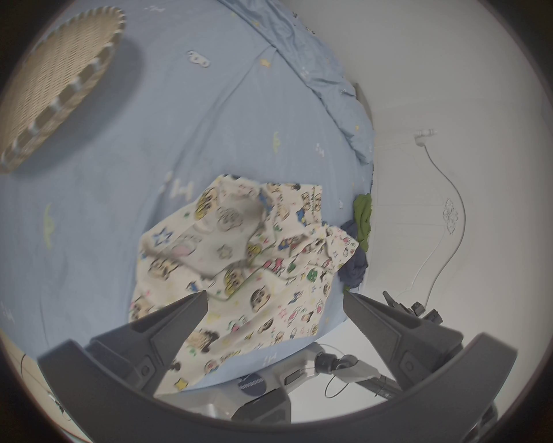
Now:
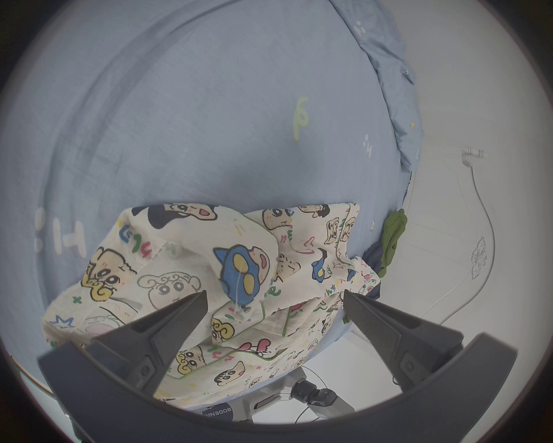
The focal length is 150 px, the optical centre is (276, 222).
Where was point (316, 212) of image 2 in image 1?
[293, 186]
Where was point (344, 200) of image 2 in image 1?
[310, 183]
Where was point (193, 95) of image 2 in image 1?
[234, 136]
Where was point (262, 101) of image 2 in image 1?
[259, 137]
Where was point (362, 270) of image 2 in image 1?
[340, 235]
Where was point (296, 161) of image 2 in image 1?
[278, 162]
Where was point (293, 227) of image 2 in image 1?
[282, 192]
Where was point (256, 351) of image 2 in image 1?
[275, 269]
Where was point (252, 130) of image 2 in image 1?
[257, 149]
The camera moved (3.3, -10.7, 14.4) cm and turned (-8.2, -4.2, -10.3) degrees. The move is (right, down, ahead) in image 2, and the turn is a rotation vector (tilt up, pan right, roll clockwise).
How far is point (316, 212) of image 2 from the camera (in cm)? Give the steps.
In image 1: (293, 186)
Lens distortion: small
Corrected for the turn = (293, 186) rotated by (8.2, 4.2, 10.3) degrees = (314, 167)
Disparity in y = 167 - 212 = -45 px
Pixels from centre = 167 - 222 = -55 px
Depth = (focal length × move down - pixels from centre × move ahead) / disparity = (150 × (-10.7) - (-55) × 14.4) / (-45) = (-1605 - (-792)) / (-45) = -813 / (-45) = 18.1 cm
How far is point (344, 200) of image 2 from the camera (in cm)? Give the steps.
In image 1: (310, 183)
Lens distortion: small
Corrected for the turn = (310, 183) rotated by (8.2, 4.2, 10.3) degrees = (333, 166)
Disparity in y = 166 - 200 = -34 px
Pixels from centre = 166 - 222 = -56 px
Depth = (focal length × move down - pixels from centre × move ahead) / disparity = (150 × (-10.7) - (-56) × 14.4) / (-34) = (-1605 - (-806.4)) / (-34) = -798.6 / (-34) = 23.5 cm
